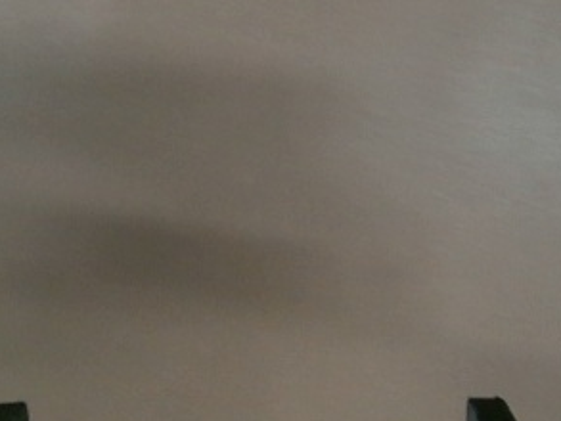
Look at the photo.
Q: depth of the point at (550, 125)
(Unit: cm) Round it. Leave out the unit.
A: 29
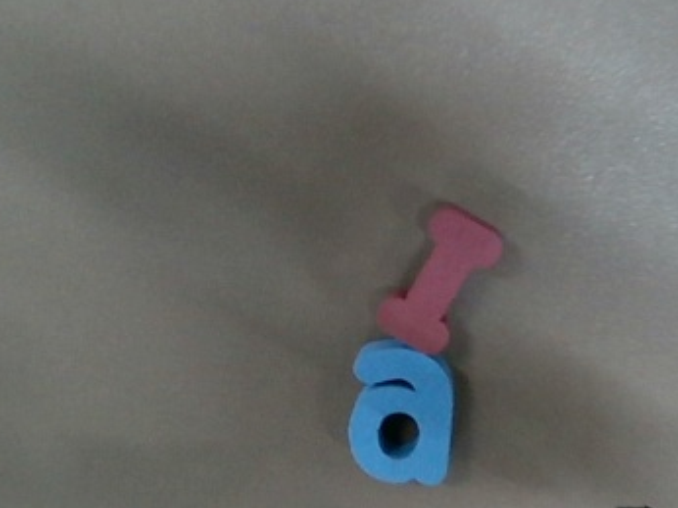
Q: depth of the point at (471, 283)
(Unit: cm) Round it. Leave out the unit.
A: 18
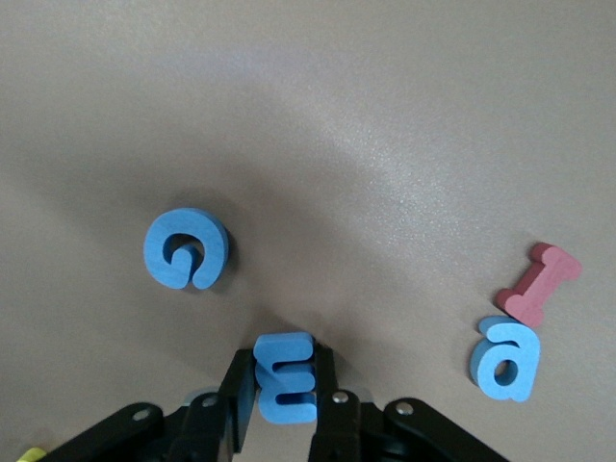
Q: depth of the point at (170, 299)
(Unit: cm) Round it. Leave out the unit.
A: 15
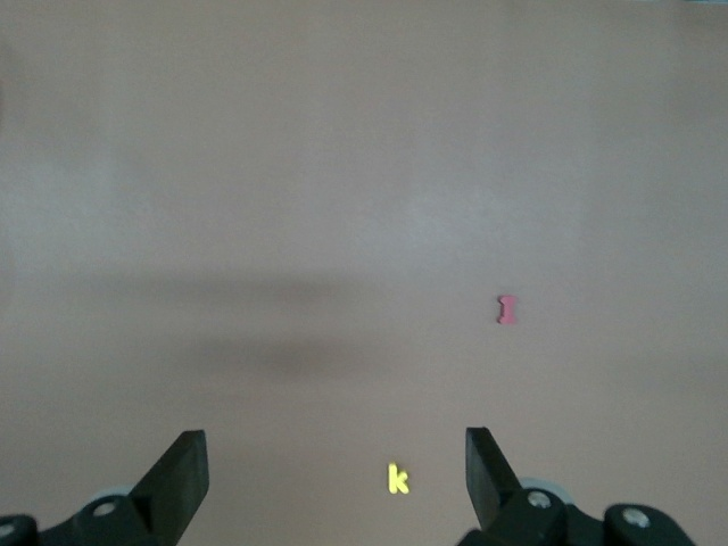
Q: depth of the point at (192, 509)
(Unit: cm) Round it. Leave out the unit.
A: 13
